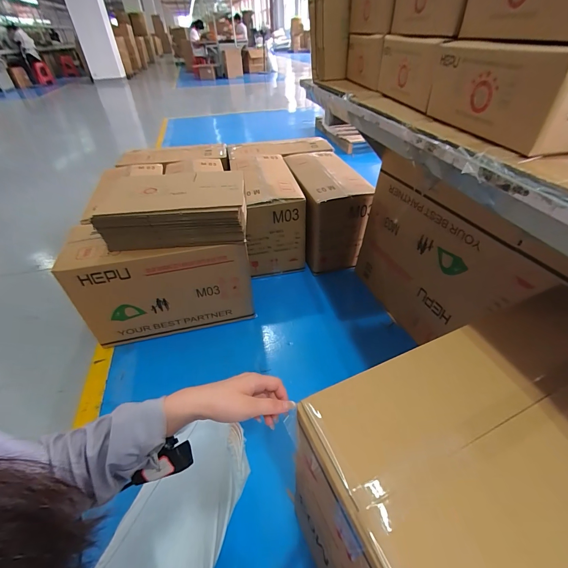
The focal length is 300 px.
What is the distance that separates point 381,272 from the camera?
124.0 cm

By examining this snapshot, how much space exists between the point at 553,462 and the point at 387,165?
37.21 inches

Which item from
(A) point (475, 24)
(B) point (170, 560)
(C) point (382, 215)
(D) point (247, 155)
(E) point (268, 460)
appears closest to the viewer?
(B) point (170, 560)

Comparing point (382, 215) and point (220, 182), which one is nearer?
point (220, 182)

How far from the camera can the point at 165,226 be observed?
891 millimetres

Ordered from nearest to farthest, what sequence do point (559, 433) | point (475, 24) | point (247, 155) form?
point (559, 433) → point (475, 24) → point (247, 155)

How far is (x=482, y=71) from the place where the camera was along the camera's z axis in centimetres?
44.7

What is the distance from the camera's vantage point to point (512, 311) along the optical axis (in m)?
0.53

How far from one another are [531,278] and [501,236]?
4.83 inches

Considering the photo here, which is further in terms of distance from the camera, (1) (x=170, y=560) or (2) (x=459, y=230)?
(2) (x=459, y=230)

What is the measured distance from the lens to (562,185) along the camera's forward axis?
346 mm

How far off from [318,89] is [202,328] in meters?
0.95

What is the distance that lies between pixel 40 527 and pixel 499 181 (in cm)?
58.4

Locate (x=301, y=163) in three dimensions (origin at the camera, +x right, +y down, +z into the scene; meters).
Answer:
(0.086, -0.592, 1.475)

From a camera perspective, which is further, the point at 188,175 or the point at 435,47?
the point at 188,175

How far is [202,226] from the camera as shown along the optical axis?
896mm

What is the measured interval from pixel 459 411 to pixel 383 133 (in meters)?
0.57

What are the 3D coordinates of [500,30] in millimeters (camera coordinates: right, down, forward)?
(316, -370, 437)

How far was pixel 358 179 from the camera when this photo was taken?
1.33 meters

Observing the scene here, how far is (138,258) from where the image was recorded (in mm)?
934

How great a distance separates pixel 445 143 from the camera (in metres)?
0.49

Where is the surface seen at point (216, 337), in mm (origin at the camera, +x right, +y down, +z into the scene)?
(-267, 213, 1186)

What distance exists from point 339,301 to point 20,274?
1619 millimetres
